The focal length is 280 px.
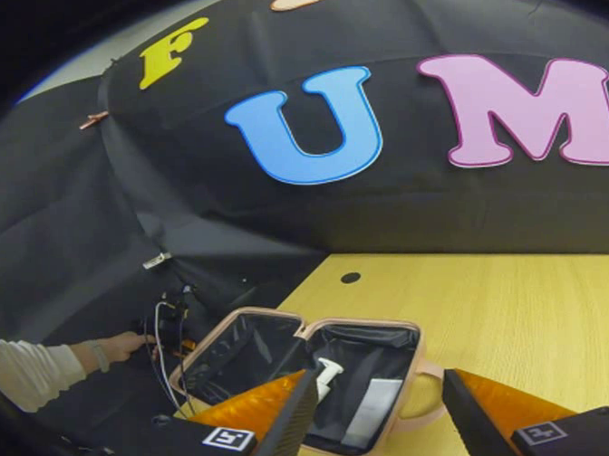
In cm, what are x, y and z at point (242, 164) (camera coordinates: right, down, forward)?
(-15.8, -18.3, 63.9)

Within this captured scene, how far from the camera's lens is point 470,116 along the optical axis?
387 millimetres

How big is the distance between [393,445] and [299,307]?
443mm

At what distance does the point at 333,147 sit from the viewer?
56.5cm

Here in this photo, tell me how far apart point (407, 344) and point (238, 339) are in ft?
1.16

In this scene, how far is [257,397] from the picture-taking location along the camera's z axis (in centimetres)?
10.4

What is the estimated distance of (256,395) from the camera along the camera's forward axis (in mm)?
106

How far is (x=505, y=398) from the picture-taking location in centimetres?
7.1

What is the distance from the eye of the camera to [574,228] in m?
0.38

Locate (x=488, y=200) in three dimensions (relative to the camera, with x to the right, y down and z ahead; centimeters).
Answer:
(36.7, -8.6, 47.1)

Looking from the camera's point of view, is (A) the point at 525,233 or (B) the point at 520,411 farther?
(A) the point at 525,233

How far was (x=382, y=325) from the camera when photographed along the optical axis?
414 mm

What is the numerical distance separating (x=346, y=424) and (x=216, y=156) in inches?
26.87

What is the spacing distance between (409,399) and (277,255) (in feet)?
1.90

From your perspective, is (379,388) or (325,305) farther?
(325,305)

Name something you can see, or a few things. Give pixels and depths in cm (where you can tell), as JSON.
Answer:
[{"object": "pale sleeve", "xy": [15, 369]}, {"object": "flat pale packet", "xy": [369, 400], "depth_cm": 32.5}, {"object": "white pump bottle", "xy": [327, 375]}, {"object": "table", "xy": [559, 327], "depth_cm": 28.5}]

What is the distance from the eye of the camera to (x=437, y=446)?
0.21 m

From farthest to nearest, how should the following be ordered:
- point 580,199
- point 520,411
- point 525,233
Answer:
1. point 525,233
2. point 580,199
3. point 520,411
